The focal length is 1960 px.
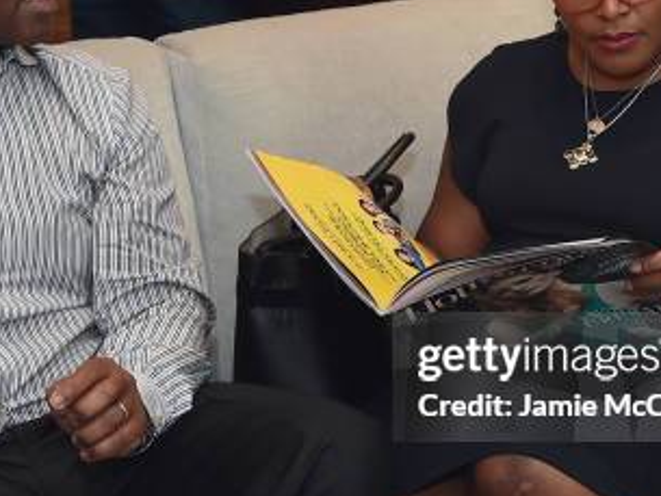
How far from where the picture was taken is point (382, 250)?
216 centimetres

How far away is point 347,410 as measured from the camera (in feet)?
7.06

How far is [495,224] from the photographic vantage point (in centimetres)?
240

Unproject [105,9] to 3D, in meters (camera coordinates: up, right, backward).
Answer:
(0.45, -0.42, -3.67)

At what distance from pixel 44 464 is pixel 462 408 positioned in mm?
464

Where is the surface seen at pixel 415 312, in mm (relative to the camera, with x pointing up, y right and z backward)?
(-74, 96, -2243)

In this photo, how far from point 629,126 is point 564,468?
465 mm

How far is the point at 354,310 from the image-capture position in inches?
90.8

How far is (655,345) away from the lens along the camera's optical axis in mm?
2189

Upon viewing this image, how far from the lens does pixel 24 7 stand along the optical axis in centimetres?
219

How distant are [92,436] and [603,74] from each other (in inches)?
30.1

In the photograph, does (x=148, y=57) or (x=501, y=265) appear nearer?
(x=501, y=265)

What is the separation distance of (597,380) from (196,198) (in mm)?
621

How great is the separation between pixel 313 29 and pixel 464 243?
1.43 ft

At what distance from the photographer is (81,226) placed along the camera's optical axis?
2.23 meters

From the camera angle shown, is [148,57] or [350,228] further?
[148,57]

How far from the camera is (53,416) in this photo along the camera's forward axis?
6.94 feet

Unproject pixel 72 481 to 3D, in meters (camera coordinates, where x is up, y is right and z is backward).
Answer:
(-0.25, -0.28, -2.11)

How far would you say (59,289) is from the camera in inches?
87.8

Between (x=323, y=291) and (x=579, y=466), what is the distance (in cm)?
39

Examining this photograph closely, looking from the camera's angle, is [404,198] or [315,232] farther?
[404,198]
